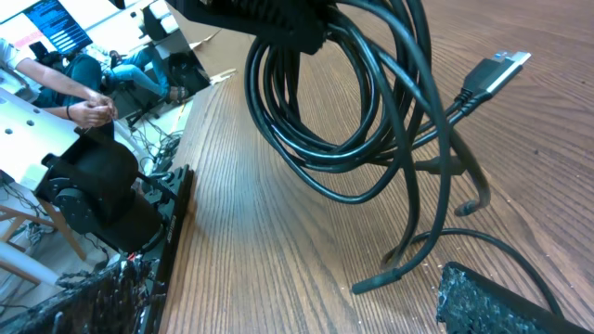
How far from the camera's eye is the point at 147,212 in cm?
36.9

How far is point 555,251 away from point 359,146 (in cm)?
19.2

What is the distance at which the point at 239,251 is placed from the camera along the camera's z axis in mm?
348

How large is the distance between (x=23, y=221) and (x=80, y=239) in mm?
797

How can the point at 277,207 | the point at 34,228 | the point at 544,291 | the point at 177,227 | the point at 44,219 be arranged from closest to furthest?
1. the point at 544,291
2. the point at 277,207
3. the point at 177,227
4. the point at 44,219
5. the point at 34,228

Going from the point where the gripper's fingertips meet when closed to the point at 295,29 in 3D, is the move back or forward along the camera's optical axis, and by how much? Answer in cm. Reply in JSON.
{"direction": "forward", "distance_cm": 5.2}

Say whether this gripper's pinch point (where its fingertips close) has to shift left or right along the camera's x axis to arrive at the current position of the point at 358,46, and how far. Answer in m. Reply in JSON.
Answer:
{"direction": "right", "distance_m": 0.029}

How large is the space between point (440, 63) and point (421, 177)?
247mm

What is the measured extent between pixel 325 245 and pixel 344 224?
1.22 inches

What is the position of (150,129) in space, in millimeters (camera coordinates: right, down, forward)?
(-1515, -381, 3161)

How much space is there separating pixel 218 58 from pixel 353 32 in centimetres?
76.2

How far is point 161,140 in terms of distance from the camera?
9.340ft

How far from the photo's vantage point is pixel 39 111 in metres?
0.30

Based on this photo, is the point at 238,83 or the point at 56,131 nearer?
the point at 56,131

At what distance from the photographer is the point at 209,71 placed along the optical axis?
2.766 ft

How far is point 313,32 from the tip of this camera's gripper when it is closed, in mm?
112

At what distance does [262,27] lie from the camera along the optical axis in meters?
0.15

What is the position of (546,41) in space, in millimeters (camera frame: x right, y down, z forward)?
(342, -169, 406)

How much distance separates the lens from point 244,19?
154 mm

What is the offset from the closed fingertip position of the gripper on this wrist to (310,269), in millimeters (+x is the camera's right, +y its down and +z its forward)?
(16, 67, 200)

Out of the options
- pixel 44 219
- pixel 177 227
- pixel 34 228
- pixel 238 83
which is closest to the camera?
pixel 177 227

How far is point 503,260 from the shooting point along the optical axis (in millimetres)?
233

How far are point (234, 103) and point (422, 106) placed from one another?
0.61 meters

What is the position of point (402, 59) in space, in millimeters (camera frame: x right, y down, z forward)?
(45, -44, 125)

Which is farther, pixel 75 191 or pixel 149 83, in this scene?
pixel 149 83

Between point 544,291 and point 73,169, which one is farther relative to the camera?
point 73,169

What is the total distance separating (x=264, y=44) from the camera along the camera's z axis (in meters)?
0.17
